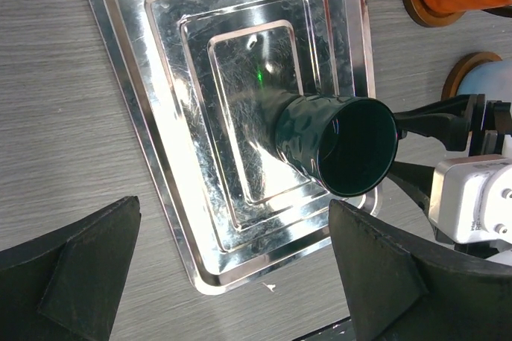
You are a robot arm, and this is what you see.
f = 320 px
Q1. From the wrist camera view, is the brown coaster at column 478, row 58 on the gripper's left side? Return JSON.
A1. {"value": false}

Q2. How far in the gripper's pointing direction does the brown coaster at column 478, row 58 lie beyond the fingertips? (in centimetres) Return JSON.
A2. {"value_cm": 28}

